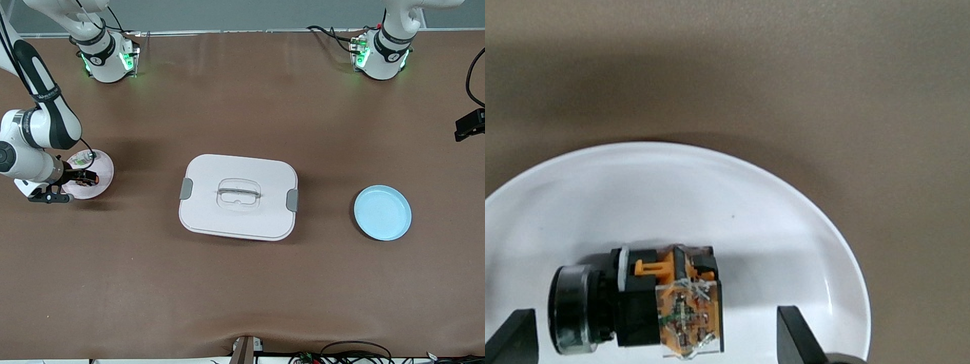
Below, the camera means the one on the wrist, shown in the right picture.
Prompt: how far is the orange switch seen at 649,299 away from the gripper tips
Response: About 1.5 centimetres

